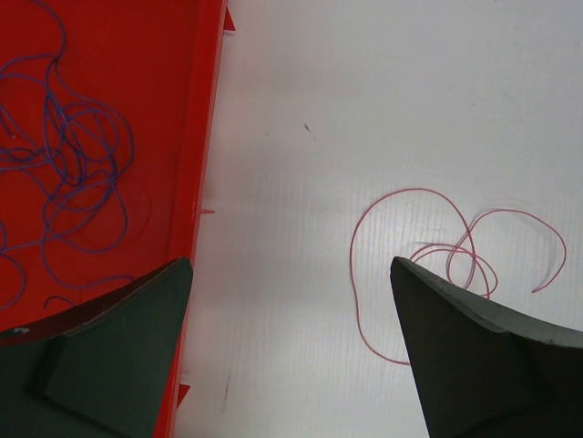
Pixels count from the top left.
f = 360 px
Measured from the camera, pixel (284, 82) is 29.2 centimetres away.
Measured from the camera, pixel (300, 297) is 29.7 centimetres away.
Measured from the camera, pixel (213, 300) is 30.0 centimetres away.
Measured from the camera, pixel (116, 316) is 8.7 centimetres away.
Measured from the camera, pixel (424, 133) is 28.9 centimetres away.
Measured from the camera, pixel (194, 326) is 30.1 centimetres away.
